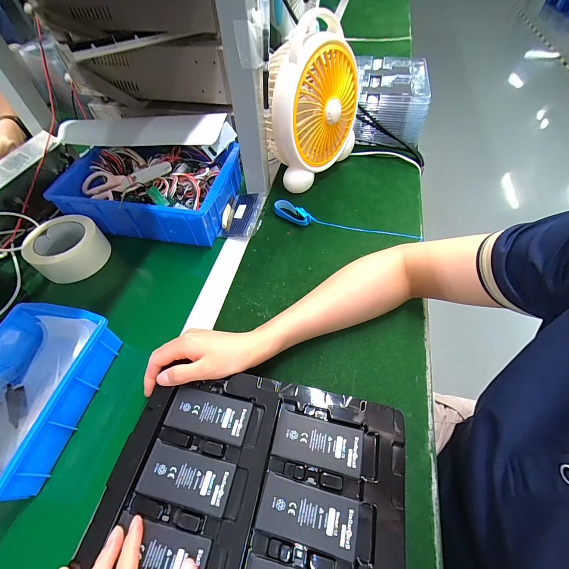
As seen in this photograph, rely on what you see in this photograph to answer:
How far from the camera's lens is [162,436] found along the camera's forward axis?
30.0 cm

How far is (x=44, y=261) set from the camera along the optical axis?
0.44m

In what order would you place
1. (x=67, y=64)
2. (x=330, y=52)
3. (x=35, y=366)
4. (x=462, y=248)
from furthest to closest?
1. (x=67, y=64)
2. (x=330, y=52)
3. (x=35, y=366)
4. (x=462, y=248)

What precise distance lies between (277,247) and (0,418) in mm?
423

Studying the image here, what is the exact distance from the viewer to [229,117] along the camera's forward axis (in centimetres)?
54.9

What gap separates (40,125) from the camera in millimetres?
554

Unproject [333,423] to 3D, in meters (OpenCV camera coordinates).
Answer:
(0.052, 0.146, 0.301)

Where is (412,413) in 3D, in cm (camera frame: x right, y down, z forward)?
(15.1, 15.3, 33.7)

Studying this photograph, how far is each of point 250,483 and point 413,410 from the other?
0.660ft

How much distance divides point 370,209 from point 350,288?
0.24 meters

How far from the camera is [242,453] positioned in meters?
0.29

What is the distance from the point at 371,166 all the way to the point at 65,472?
71.8cm

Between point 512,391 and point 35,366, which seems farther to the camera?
point 35,366

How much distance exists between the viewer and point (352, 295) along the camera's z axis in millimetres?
367

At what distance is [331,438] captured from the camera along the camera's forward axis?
0.29m

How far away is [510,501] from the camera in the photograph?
22.9cm

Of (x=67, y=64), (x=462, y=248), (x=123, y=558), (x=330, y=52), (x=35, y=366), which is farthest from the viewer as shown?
(x=67, y=64)

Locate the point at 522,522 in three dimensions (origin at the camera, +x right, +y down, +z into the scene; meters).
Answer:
(0.180, 0.179, 0.215)

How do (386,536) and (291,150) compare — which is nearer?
(386,536)

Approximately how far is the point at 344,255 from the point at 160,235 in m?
0.32

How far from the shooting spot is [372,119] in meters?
0.63

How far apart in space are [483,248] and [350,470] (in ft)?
0.87
